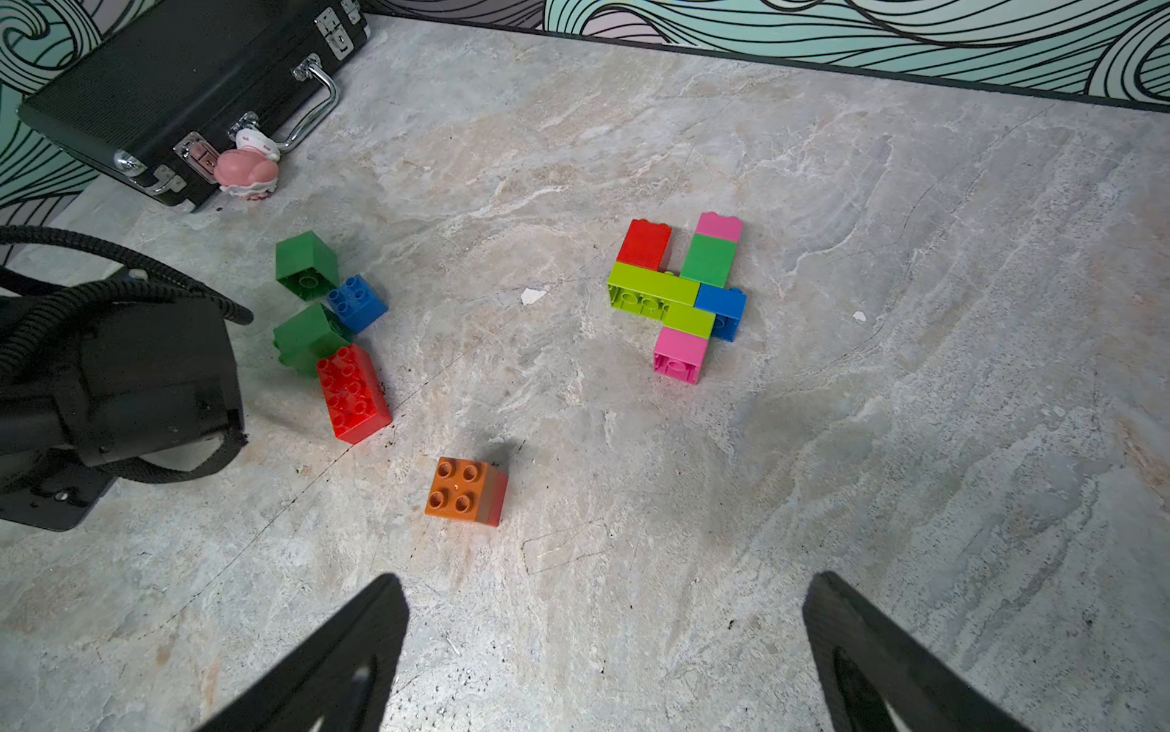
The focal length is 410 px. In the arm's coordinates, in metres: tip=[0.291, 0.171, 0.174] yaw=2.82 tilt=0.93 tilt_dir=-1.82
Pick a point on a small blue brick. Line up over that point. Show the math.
Small blue brick: at (358, 303)
Spot straight below the gripper: (624, 588)
Error right in the picture ≈ -0.208 m
Error up in the picture ≈ 0.189 m
Picture right, in the arm's axes = (cos(yaw), sin(yaw)) = (cos(2.82), sin(2.82)) = (-0.949, 0.316)
Picture up, in the arm's axes = (-sin(yaw), cos(yaw)) = (-0.316, -0.949)
Move = error right × picture right + error up × picture up = -0.208 × (-0.949, 0.316) + 0.189 × (-0.316, -0.949) = (0.138, -0.245) m
Target = tip + move = (0.291, 0.171) + (0.138, -0.245) = (0.429, -0.074) m
Length of the move = √(0.138² + (-0.245)²) = 0.281 m
Lined up already (within 0.02 m)? 0.281 ≥ 0.02, so no
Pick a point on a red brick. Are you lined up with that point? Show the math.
Red brick: at (351, 392)
Spot straight below the gripper: (624, 588)
Error right in the picture ≈ -0.192 m
Error up in the picture ≈ 0.115 m
Picture right, in the arm's axes = (cos(yaw), sin(yaw)) = (cos(2.82), sin(2.82)) = (-0.949, 0.316)
Picture up, in the arm's axes = (-sin(yaw), cos(yaw)) = (-0.316, -0.949)
Move = error right × picture right + error up × picture up = -0.192 × (-0.949, 0.316) + 0.115 × (-0.316, -0.949) = (0.146, -0.170) m
Target = tip + move = (0.291, 0.171) + (0.146, -0.170) = (0.437, 0.001) m
Length of the move = √(0.146² + (-0.170)²) = 0.224 m
Lined up (within 0.02 m)? 0.224 ≥ 0.02, so no
